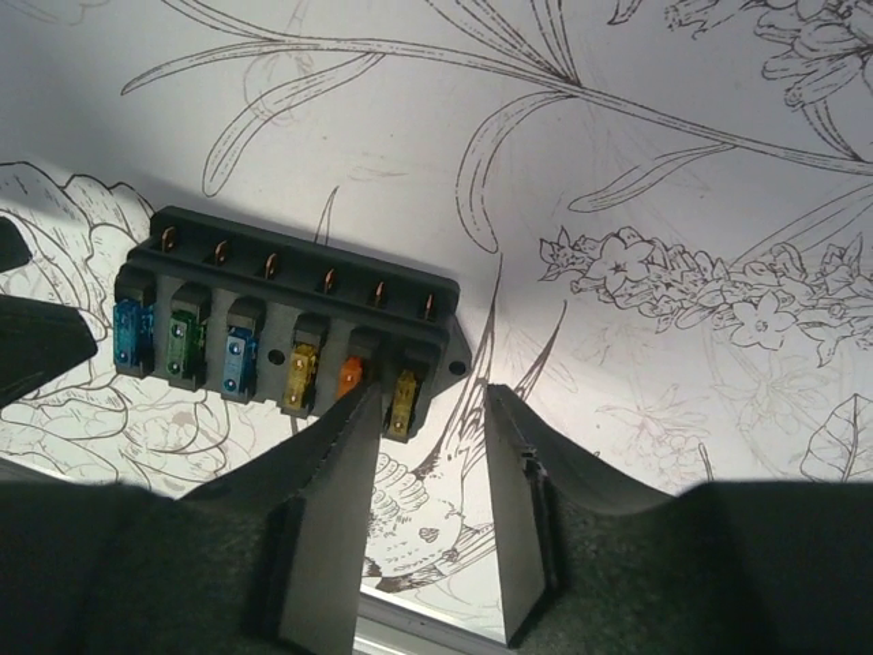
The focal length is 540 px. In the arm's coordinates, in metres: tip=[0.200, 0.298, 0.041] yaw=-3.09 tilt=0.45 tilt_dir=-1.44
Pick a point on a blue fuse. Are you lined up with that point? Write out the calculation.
Blue fuse: pixel (247, 313)
Where the gripper would land: (420, 392)
Error right in the image ≈ -0.046 m
Error up in the image ≈ 0.024 m
Image right, in the arm's axes = (cos(yaw), sin(yaw)) = (cos(-3.09), sin(-3.09)) = (-0.999, -0.052)
Image up, in the arm's axes = (-sin(yaw), cos(yaw)) = (0.052, -0.999)
Move = error right × image right + error up × image up = -0.046 × (-0.999, -0.052) + 0.024 × (0.052, -0.999) = (0.047, -0.022) m
New position = tip + move = (0.200, 0.298) + (0.047, -0.022) = (0.247, 0.276) m
Length of the move = √(0.047² + (-0.022)²) = 0.052 m
Lined up (within 0.02 m)? 0.052 ≥ 0.02, so no
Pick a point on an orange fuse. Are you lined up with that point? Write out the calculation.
Orange fuse: pixel (352, 369)
Where the gripper would land: (420, 392)
Error right in the image ≈ -0.019 m
Error up in the image ≈ 0.009 m
Image right, in the arm's axes = (cos(yaw), sin(yaw)) = (cos(-3.09), sin(-3.09)) = (-0.999, -0.052)
Image up, in the arm's axes = (-sin(yaw), cos(yaw)) = (0.052, -0.999)
Move = error right × image right + error up × image up = -0.019 × (-0.999, -0.052) + 0.009 × (0.052, -0.999) = (0.019, -0.008) m
New position = tip + move = (0.200, 0.298) + (0.019, -0.008) = (0.219, 0.290) m
Length of the move = √(0.019² + (-0.008)²) = 0.021 m
Lined up (within 0.02 m)? 0.021 ≥ 0.02, so no
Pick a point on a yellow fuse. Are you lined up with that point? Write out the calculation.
Yellow fuse: pixel (304, 355)
Where the gripper would land: (420, 392)
Error right in the image ≈ -0.030 m
Error up in the image ≈ 0.013 m
Image right, in the arm's axes = (cos(yaw), sin(yaw)) = (cos(-3.09), sin(-3.09)) = (-0.999, -0.052)
Image up, in the arm's axes = (-sin(yaw), cos(yaw)) = (0.052, -0.999)
Move = error right × image right + error up × image up = -0.030 × (-0.999, -0.052) + 0.013 × (0.052, -0.999) = (0.031, -0.011) m
New position = tip + move = (0.200, 0.298) + (0.031, -0.011) = (0.231, 0.287) m
Length of the move = √(0.031² + (-0.011)²) = 0.033 m
Lined up (within 0.02 m)? 0.033 ≥ 0.02, so no
